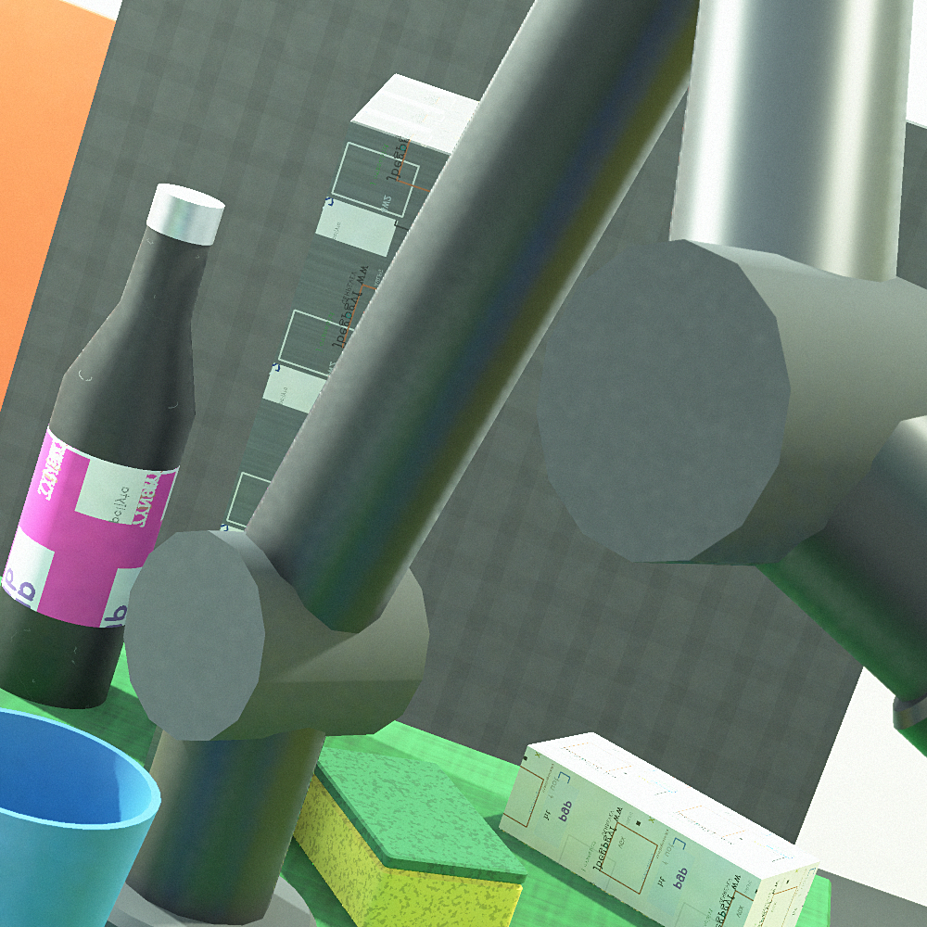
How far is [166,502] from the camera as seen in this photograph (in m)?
1.224

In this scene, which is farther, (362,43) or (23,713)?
(362,43)

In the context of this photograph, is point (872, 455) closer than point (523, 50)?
Yes

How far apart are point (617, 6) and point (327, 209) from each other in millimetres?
245

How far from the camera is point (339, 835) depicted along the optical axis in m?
1.132

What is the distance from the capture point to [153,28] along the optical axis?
5.367 ft

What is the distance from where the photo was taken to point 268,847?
0.984 meters

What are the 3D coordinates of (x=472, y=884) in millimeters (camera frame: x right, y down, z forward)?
(4, 169, 1112)

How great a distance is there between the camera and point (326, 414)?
3.063 feet

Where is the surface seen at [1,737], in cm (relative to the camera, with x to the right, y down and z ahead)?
(-15.0, 8.9, 90.0)

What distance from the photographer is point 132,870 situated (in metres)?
0.991

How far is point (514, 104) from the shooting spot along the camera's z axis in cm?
88.0

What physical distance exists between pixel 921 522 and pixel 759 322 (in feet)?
0.203

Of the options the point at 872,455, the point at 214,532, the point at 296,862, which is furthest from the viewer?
the point at 296,862

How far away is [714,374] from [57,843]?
0.310 m

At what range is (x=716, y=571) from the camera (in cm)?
165.6

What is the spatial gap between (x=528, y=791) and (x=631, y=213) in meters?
0.477

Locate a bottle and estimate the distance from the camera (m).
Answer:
(107, 470), 1.196 m

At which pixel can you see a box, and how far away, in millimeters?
(653, 839), 1212 millimeters
